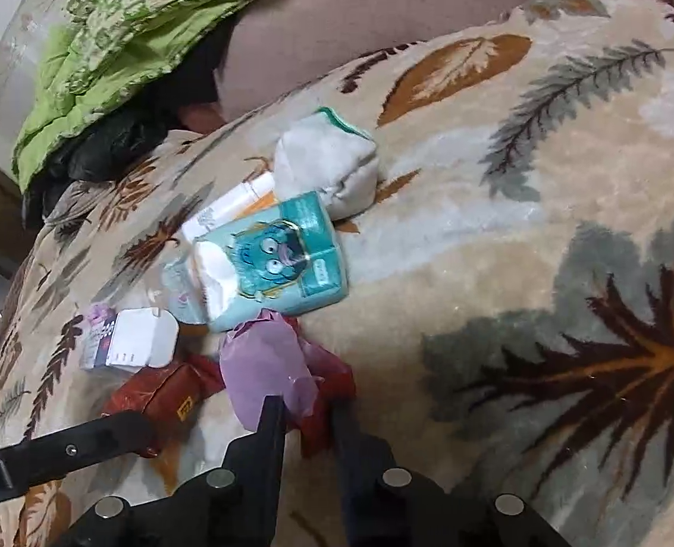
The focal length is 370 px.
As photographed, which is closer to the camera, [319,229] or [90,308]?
[319,229]

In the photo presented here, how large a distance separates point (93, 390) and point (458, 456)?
0.28 m

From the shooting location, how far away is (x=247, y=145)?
1.183ft

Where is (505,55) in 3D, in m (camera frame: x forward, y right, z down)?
(0.248, 0.146, -0.189)

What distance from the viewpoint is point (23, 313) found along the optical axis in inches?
19.81

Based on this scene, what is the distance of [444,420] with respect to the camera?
0.12m

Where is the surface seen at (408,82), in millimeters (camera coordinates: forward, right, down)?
(285, 64, -167)

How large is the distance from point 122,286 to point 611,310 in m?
0.38

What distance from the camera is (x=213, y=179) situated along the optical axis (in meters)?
0.35

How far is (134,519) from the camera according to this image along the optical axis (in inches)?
2.33

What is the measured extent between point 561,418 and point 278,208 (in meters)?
0.16

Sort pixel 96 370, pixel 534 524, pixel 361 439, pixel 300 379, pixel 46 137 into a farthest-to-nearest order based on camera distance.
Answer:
pixel 46 137, pixel 96 370, pixel 300 379, pixel 361 439, pixel 534 524

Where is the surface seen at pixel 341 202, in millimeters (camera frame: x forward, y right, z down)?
(196, 3, -38)

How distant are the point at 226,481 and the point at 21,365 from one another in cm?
53.4

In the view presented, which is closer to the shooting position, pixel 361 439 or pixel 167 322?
pixel 361 439

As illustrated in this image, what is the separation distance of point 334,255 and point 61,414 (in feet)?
0.98

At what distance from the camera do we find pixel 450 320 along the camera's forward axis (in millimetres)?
148

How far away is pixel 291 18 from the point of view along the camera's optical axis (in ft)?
1.25

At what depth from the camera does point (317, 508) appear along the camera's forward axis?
122mm

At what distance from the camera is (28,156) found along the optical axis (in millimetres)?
498

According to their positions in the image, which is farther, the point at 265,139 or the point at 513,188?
the point at 265,139

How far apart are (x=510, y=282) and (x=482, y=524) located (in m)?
0.10

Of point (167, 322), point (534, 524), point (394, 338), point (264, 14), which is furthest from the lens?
point (264, 14)
